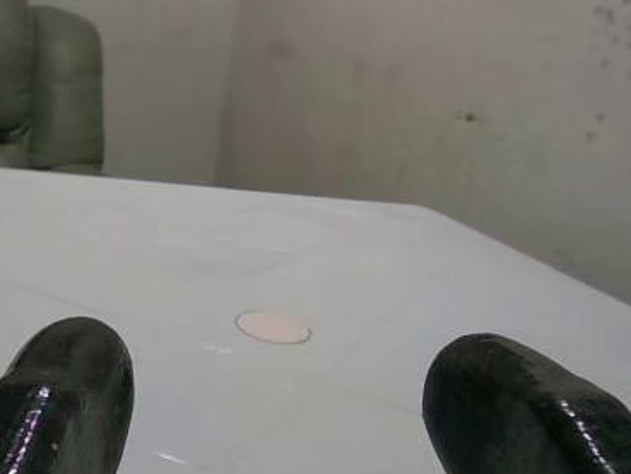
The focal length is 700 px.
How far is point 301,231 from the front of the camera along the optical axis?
2.539 feet

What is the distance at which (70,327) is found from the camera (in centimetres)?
9.6

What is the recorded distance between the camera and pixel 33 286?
44.2 centimetres

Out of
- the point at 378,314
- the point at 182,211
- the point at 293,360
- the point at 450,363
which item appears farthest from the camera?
the point at 182,211

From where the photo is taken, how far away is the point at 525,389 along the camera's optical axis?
0.082m

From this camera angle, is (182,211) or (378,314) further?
(182,211)

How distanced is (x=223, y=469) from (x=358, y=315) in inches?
9.13

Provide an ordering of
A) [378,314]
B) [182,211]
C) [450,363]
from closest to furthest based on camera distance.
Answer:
[450,363], [378,314], [182,211]

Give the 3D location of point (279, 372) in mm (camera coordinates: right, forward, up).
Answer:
(-21, 397, -78)

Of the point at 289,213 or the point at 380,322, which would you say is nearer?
the point at 380,322

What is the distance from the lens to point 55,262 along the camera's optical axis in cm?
49.4

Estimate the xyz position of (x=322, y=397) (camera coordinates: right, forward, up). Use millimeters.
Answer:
(4, 378, -88)

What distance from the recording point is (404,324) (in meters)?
0.515

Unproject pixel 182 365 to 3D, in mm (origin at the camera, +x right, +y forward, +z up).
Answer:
(-74, 378, -71)

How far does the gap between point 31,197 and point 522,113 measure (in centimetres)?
62.5

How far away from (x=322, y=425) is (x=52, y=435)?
0.968 feet

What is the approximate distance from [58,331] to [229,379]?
11.40 inches

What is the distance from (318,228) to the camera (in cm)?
79.1

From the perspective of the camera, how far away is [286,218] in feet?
2.639

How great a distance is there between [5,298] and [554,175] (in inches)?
27.86

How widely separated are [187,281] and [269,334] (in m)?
0.097

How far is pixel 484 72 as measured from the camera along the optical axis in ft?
3.295

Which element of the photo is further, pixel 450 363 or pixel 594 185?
pixel 594 185
